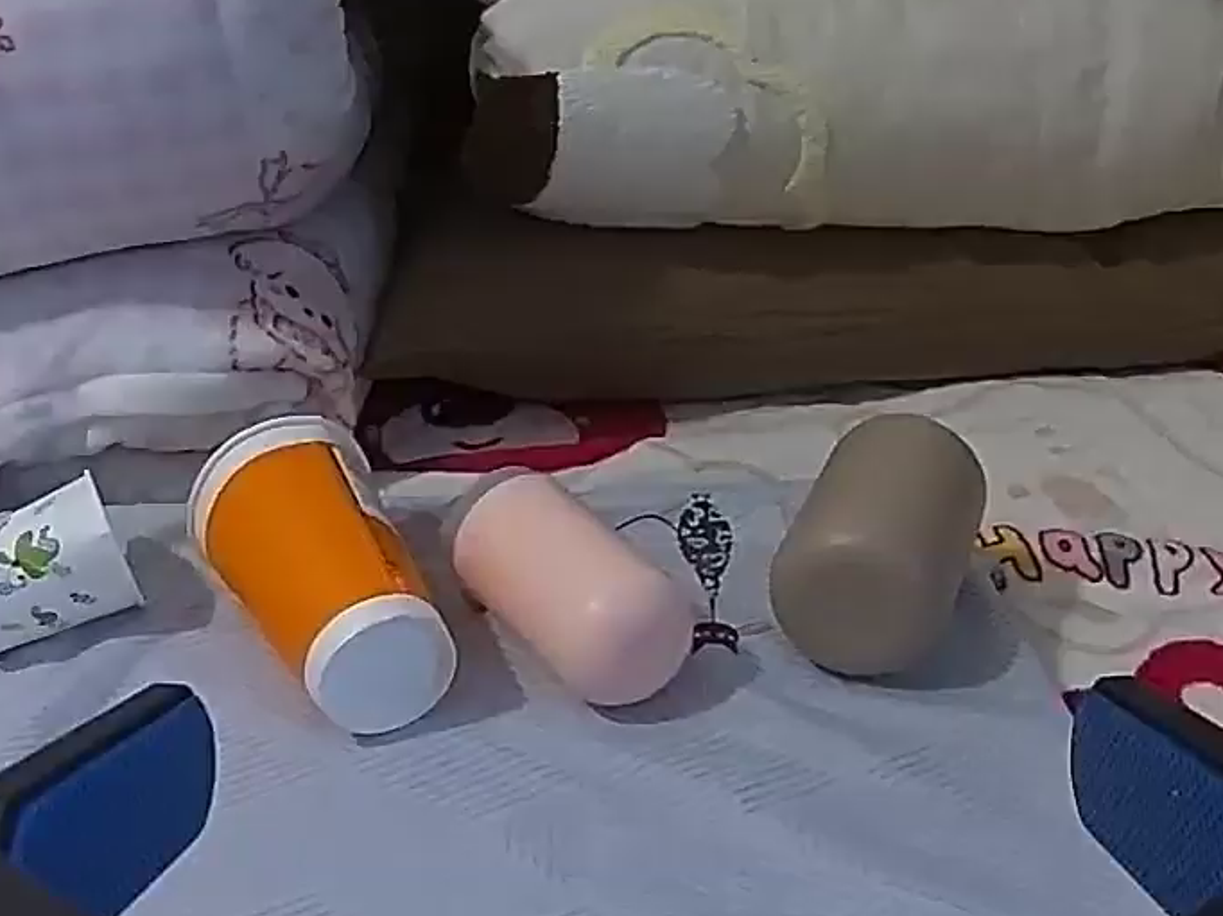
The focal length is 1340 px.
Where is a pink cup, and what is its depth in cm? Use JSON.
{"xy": [537, 558], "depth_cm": 53.2}
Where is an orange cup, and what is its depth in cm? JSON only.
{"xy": [287, 526], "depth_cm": 53.5}
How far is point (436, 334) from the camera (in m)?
0.74
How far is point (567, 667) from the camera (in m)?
0.51
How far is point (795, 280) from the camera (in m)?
0.75
